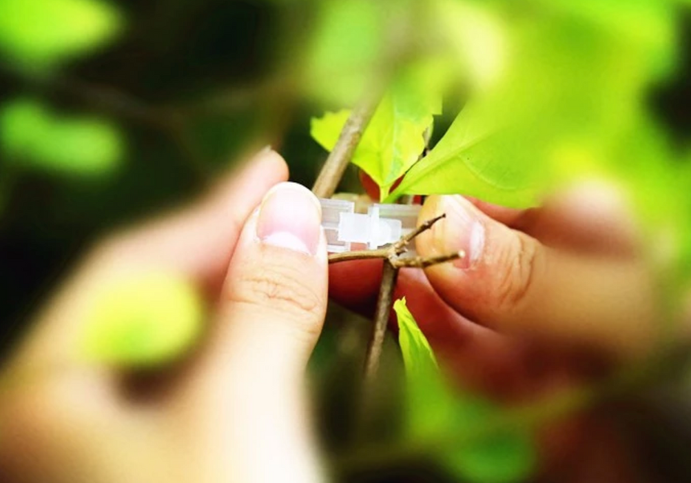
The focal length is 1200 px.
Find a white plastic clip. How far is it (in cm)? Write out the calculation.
Location: (366, 224)
Endpoints: (322, 226), (417, 221)
Span in the image = √((417 - 322)² + (226 - 221)²) = 95 px
True span ≈ 2.0 cm
Distance = focal length × true span / span in the image = 1200 × 2.0 / 95 = 25.3 cm
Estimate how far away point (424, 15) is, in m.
0.257
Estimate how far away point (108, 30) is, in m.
0.264
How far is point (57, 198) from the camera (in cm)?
26.5
